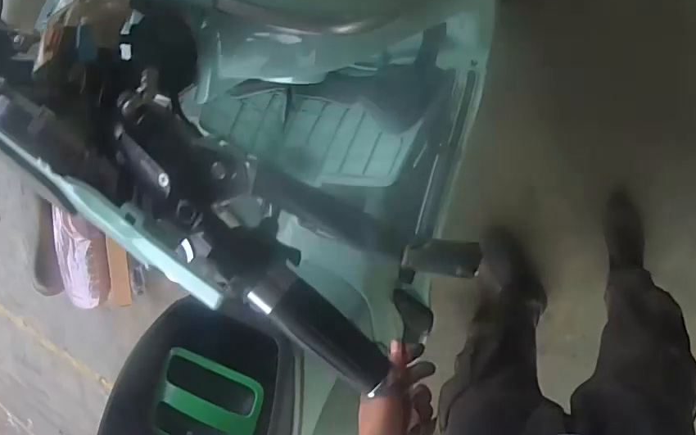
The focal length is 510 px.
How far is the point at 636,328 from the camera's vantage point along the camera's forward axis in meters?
0.64

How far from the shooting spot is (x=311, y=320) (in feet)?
1.08

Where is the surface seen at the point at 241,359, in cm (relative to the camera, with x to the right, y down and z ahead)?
(-15.6, 18.9, 68.4)

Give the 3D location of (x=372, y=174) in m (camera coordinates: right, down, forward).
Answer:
(0.032, -0.058, 0.690)

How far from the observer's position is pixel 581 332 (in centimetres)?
122.8

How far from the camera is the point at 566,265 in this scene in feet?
3.89

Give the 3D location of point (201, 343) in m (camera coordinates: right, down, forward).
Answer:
(-0.222, 0.169, 0.704)

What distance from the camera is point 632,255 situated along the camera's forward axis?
110.2 cm

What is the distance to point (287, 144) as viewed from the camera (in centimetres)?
77.9

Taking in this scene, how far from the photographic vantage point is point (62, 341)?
7.124ft

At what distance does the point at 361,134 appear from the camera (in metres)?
0.72

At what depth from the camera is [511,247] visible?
1.23 m
